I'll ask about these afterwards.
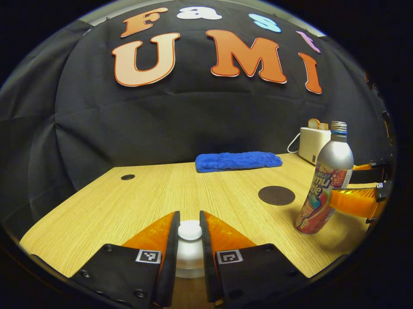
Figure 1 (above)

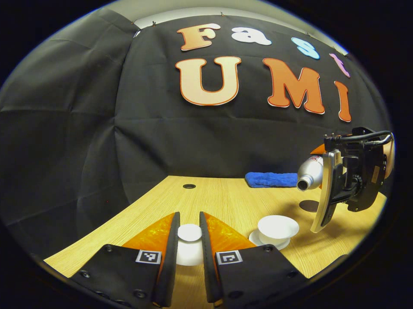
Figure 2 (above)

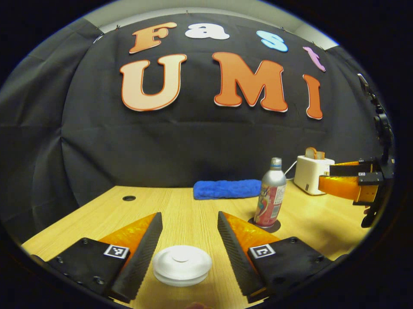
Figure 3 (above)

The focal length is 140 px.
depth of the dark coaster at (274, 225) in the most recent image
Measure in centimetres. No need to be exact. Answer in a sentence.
It's 30 centimeters away.

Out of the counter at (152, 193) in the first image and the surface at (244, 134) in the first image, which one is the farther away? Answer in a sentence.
The surface at (244, 134) in the first image is the more distant one.

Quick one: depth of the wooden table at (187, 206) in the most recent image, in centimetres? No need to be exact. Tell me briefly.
About 45 centimeters from the camera.

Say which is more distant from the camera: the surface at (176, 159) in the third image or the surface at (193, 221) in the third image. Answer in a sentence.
I think the surface at (176, 159) in the third image.

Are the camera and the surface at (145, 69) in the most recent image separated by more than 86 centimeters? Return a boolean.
false

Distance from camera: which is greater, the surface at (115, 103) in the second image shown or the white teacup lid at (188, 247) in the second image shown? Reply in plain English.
Looks like the surface at (115, 103) in the second image shown.

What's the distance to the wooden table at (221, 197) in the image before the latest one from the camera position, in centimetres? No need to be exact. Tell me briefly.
Roughly 49 centimeters.

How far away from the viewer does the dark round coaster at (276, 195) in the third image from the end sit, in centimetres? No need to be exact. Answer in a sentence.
That's 30 centimeters.

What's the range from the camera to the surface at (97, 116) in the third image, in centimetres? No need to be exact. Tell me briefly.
48 centimeters, roughly.

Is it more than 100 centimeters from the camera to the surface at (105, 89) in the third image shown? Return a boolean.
false

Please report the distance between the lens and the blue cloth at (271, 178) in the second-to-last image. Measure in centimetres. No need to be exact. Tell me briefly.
Close to 58 centimeters.

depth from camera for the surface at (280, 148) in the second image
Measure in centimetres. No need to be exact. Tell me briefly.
Somewhere near 63 centimeters.

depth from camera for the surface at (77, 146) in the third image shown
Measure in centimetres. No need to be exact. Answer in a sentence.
It's roughly 44 centimeters from the lens.

